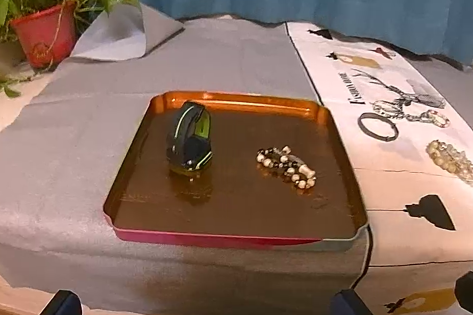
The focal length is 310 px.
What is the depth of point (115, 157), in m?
0.368
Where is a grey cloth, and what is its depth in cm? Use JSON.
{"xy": [30, 207], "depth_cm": 31.9}
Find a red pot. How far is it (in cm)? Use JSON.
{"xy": [47, 41], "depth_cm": 53.8}
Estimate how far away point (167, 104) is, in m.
0.448
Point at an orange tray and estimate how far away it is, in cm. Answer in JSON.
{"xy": [237, 204], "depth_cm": 31.3}
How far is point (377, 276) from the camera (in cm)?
28.8
